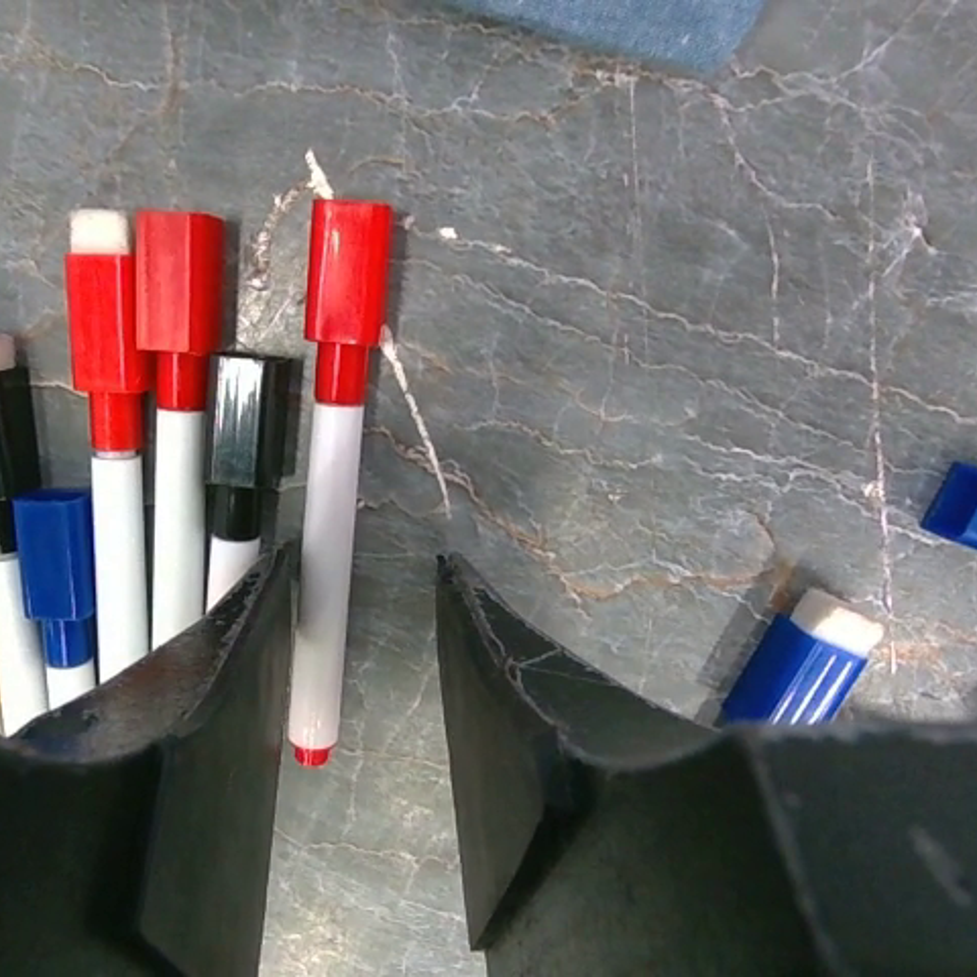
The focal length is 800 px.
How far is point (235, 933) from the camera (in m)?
0.081
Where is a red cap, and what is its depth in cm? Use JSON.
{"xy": [180, 245], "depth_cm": 13.1}
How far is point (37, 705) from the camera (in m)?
0.158
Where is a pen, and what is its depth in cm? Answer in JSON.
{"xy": [353, 228], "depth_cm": 12.9}
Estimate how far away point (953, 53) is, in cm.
12.6
